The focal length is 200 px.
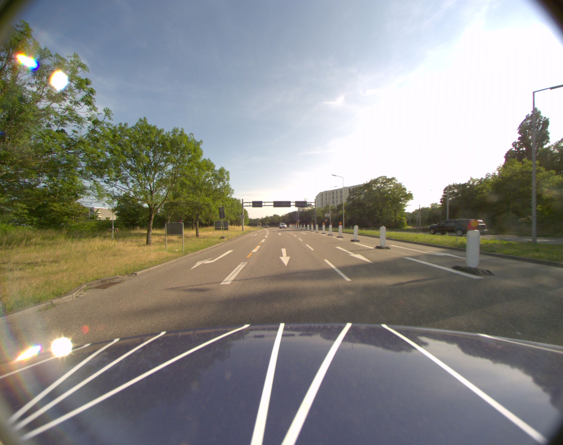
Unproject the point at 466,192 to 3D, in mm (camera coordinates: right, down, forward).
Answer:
(35767, -6170, 38359)

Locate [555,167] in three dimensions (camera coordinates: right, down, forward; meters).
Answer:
(44.95, -9.41, 32.60)

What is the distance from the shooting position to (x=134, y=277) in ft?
21.4

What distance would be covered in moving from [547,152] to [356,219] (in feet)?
121

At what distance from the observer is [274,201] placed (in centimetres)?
4739

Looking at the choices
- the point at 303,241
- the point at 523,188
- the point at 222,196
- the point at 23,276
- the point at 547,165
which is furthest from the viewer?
the point at 547,165

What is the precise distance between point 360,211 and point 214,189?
4165 centimetres

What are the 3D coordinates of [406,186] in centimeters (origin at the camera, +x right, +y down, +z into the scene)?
(2612, -806, 4183)

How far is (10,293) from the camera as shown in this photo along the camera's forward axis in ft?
15.6

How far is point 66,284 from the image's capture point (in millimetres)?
5640

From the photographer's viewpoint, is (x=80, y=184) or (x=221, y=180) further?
(x=221, y=180)

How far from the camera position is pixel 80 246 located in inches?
517

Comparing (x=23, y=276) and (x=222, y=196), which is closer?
(x=23, y=276)

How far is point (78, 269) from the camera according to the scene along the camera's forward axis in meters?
7.40

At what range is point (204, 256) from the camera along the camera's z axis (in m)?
10.8

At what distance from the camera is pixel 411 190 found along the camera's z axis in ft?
143

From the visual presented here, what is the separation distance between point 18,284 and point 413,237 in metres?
20.7

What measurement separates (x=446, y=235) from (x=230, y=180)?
2265cm

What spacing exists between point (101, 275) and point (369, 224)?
181 feet

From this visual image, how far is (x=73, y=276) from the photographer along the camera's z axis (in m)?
6.39

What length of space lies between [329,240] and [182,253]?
11.6 metres

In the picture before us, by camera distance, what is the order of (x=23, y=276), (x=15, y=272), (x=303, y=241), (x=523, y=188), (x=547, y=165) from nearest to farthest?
(x=23, y=276) < (x=15, y=272) < (x=303, y=241) < (x=523, y=188) < (x=547, y=165)

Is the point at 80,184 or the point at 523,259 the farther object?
the point at 80,184
